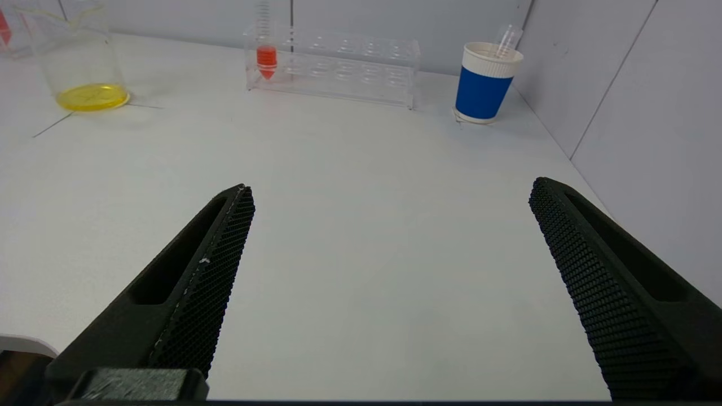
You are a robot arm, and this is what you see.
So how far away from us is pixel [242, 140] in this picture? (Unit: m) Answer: The camera is 0.406 m from pixel [242, 140].
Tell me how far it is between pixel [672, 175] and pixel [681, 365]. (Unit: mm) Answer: It's about 315 mm.
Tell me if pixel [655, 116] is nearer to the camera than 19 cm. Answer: no
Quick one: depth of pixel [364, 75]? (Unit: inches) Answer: It's 21.9 in away.
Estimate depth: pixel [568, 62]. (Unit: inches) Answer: The depth is 18.9 in.
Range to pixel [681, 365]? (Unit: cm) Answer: I'd estimate 6.5 cm.
